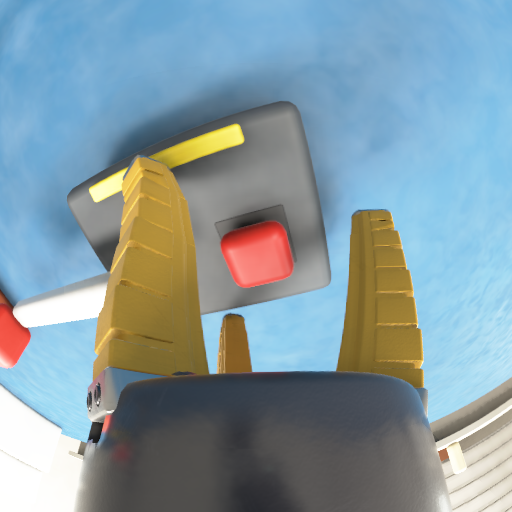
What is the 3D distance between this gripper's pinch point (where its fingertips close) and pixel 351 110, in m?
0.119

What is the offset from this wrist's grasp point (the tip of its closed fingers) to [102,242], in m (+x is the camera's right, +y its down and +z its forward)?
(-0.096, -0.004, -0.001)

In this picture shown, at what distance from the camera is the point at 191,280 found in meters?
0.071

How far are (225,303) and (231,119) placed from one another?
4.47 inches

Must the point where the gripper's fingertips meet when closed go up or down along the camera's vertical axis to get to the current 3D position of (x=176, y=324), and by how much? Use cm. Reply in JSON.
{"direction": "down", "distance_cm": 2.1}

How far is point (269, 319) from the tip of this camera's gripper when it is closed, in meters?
0.137

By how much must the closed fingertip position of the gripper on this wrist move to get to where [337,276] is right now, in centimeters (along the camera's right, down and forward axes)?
(7.8, 2.4, 8.6)

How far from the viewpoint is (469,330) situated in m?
0.298

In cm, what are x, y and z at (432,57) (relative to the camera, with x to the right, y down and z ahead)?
(13.7, -15.4, 11.0)

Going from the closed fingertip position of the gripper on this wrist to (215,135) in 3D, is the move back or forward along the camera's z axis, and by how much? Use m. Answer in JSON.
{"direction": "back", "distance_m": 0.035}

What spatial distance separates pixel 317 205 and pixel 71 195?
0.482 ft

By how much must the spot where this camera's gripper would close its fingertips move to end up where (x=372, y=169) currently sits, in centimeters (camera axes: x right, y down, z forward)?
(9.1, -6.1, 3.0)

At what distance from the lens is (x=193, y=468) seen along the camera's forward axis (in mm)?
20

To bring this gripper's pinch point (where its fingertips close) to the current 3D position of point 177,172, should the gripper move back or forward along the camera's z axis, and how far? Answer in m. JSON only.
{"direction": "back", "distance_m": 0.021}

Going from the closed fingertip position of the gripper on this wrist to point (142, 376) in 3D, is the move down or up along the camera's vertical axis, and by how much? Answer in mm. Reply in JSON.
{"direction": "down", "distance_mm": 27}

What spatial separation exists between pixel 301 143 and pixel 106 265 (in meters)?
0.142

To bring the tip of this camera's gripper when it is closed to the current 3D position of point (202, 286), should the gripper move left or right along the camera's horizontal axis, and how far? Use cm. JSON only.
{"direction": "left", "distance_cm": 3.3}

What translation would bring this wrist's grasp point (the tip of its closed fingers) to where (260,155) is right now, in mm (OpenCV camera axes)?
(3, -43, -25)

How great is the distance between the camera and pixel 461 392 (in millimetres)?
504

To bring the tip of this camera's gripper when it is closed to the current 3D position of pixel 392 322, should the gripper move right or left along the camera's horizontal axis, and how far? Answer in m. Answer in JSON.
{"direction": "right", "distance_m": 0.042}
